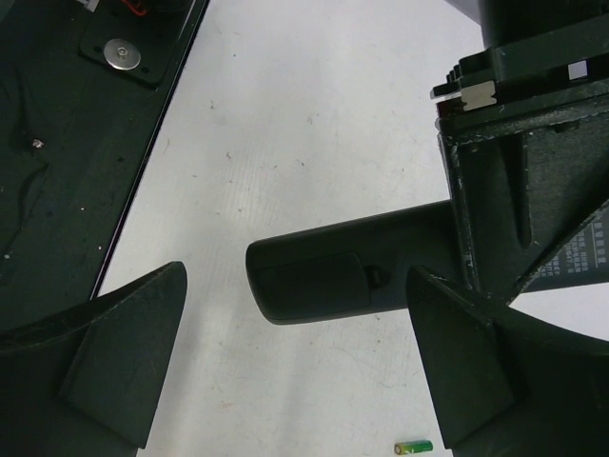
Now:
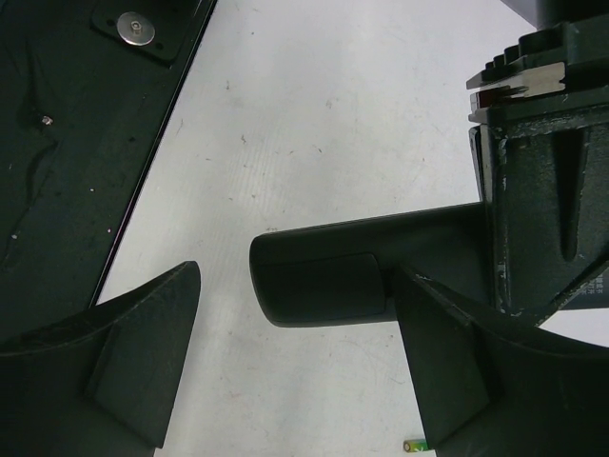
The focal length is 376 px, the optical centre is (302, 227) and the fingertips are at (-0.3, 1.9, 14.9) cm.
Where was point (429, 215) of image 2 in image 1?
[404, 214]
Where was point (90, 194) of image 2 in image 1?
[81, 213]
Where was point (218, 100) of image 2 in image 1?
[203, 119]
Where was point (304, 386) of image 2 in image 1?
[295, 393]
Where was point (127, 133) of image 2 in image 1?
[115, 154]
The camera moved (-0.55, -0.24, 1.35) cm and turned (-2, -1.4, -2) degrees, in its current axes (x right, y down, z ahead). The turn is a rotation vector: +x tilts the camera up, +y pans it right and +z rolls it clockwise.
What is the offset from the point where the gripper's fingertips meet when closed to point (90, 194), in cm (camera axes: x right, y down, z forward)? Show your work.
Same point in image 1: (81, 213)
Lens distortion: small
With the camera's turn undone = (81, 213) rotated by (2, 1.4, 2) degrees = (94, 193)
Disparity in x = 94 - 90 = 4 px, too small to triangulate
Estimated depth: about 29.2 cm
Right of the camera = (x - centre x) * depth / focal length = (90 - 302) * 29.2 / 376 = -16.5 cm
Down from the camera = (y - centre y) * depth / focal length = (194 - 227) * 29.2 / 376 = -2.6 cm
Offset = (right, down, depth) - fingertips = (-16.5, -2.6, 29.2) - (-0.3, 1.9, 14.9) = (-16.2, -4.5, 14.3) cm
Between the fingers? no
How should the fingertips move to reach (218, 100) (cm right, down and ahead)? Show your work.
Same point in image 1: (203, 119)
Lens distortion: small
With the camera's turn undone = (203, 119) rotated by (2, 1.4, 2) degrees = (216, 102)
Disparity in x = 216 - 218 = -2 px, too small to triangulate
Estimated depth: about 34.5 cm
Right of the camera = (x - centre x) * depth / focal length = (218 - 302) * 34.5 / 376 = -7.7 cm
Down from the camera = (y - centre y) * depth / focal length = (100 - 227) * 34.5 / 376 = -11.7 cm
Offset = (right, down, depth) - fingertips = (-7.7, -11.7, 34.5) - (-0.3, 1.9, 14.9) = (-7.4, -13.6, 19.6) cm
Between the fingers? no
